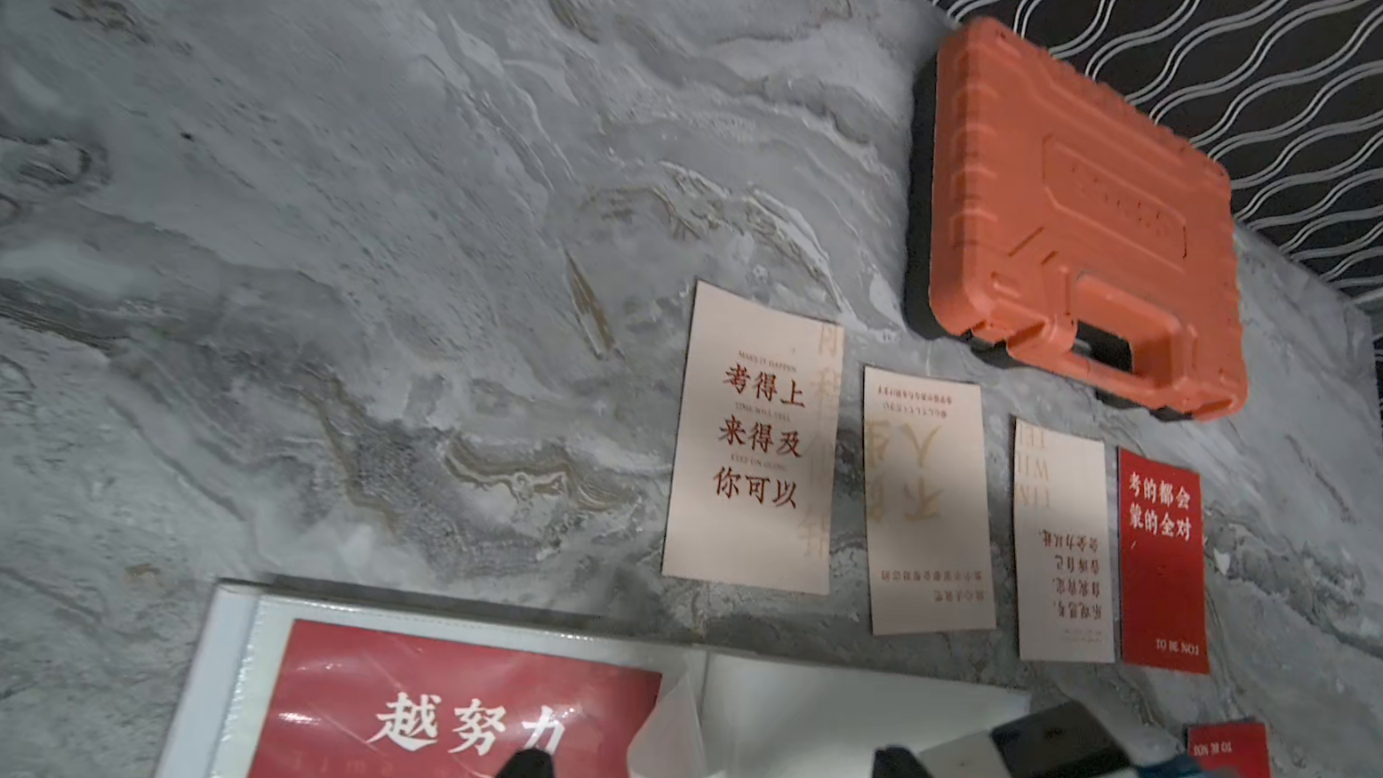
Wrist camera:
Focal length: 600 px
If this photo were flipped upside down, would the red card located at <1161, 528> appear below the cream card located at <763, 364>? no
Suppose I flip the picture like a mirror. Where does the red card located at <1161, 528> land relative to the cream card located at <763, 364>: right or left? left
A tool is carried from the cream card located at <763, 364> straight over to the red card located at <1161, 528>. Does it head right or left in the picture? right
